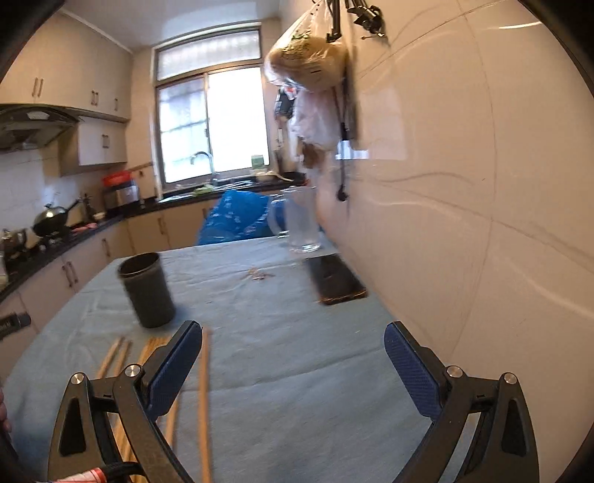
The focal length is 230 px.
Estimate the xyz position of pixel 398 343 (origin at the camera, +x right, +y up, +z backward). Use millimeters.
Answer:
(48, -40, -91)

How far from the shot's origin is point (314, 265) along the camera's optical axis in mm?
453

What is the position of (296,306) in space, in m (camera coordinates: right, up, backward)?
(0.006, -0.077, -0.344)

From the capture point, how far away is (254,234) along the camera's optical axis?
71.9cm

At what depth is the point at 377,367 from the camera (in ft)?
0.71

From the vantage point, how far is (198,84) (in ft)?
5.46

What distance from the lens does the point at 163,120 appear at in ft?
5.74

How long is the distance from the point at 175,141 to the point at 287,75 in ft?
6.17

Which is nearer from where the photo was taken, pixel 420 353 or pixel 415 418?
pixel 420 353

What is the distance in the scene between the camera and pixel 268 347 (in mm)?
266

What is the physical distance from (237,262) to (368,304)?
0.31m

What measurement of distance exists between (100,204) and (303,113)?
6.418 ft

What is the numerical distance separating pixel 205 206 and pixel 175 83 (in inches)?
61.07

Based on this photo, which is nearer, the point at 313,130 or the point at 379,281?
the point at 379,281

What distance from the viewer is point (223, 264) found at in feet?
1.68

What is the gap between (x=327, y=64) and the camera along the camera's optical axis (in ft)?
1.50

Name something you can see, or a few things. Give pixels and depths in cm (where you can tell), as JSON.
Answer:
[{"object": "blue bag", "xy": [238, 219], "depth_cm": 90.2}, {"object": "white wall", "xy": [464, 223], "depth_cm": 25.9}, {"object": "glass mug", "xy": [301, 223]}, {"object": "phone", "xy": [336, 279], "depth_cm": 39.5}, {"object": "chopsticks", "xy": [203, 390], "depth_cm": 20.2}, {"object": "holder", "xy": [149, 294], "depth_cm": 28.5}]

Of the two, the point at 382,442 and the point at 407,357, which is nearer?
the point at 407,357
